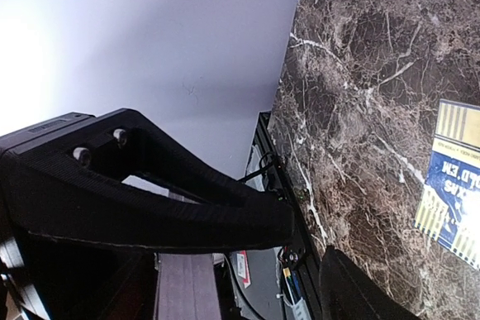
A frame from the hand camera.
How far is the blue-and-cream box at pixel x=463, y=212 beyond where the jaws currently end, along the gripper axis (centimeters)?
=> 2.9 centimeters
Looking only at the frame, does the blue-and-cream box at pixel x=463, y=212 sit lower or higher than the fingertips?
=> higher
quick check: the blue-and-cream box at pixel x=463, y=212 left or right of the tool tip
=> right
